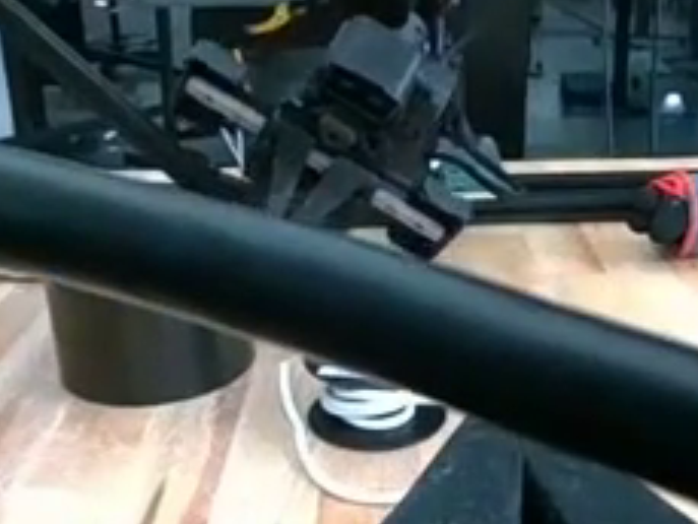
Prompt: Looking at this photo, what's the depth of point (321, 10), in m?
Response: 0.584 metres

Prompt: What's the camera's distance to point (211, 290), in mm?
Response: 54 millimetres

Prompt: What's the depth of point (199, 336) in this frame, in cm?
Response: 49.7 centimetres

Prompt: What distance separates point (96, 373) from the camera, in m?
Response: 0.507 metres

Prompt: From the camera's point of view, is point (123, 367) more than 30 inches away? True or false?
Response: False

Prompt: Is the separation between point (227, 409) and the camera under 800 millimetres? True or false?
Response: True

